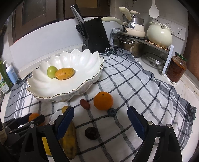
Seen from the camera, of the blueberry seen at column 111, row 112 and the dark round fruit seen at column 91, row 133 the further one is the blueberry.
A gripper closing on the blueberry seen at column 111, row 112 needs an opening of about 0.022 metres.
